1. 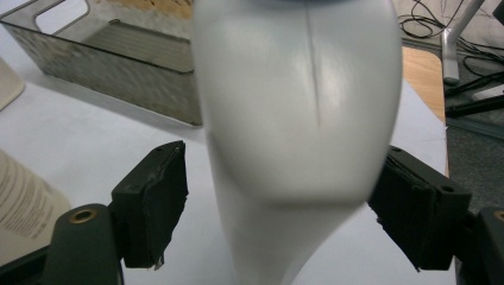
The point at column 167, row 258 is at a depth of 0.213 meters.
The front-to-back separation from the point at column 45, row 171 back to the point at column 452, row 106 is 0.875 meters.
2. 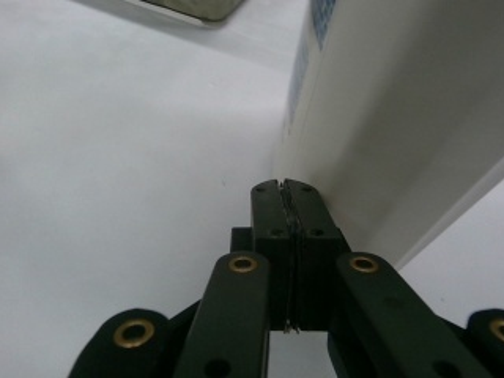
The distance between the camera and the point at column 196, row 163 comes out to 0.165 meters.
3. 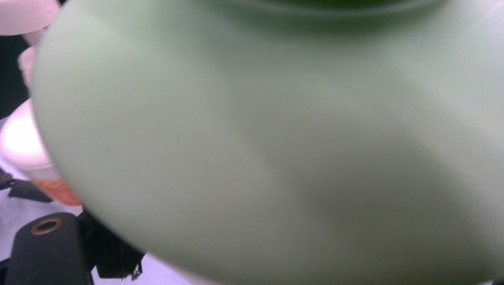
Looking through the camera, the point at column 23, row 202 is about 0.302 meters away.
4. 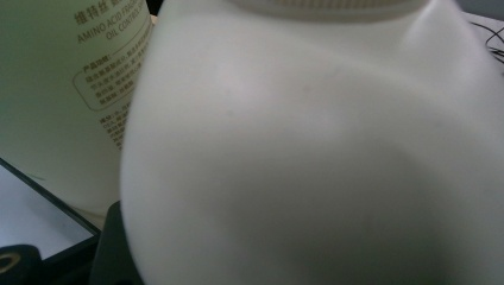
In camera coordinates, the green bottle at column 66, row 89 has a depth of 0.077 meters.
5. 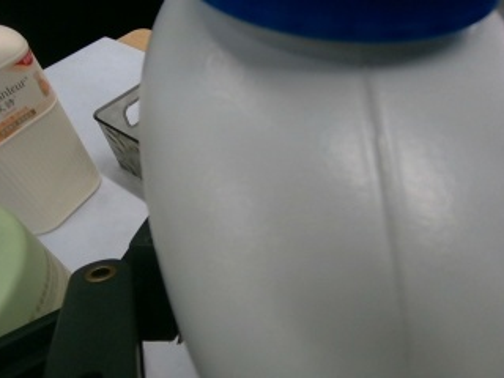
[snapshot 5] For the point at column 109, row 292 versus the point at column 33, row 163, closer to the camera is the point at column 109, row 292.
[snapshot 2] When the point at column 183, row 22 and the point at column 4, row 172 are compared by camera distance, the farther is the point at column 183, row 22.
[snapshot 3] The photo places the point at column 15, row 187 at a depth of 0.259 meters.
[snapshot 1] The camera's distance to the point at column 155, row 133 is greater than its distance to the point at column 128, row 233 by 0.222 meters.
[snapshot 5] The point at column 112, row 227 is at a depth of 0.359 meters.
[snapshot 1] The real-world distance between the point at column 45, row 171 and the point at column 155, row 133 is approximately 0.113 meters.
